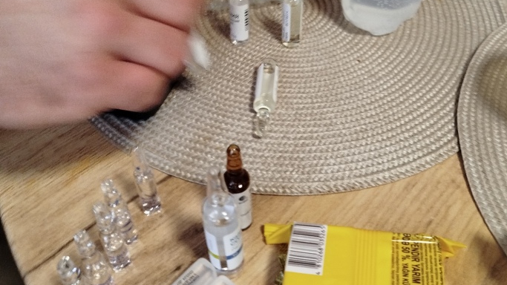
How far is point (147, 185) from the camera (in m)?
0.294
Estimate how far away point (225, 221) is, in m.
0.258
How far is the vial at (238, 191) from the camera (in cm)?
29.1
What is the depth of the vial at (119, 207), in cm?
28.5
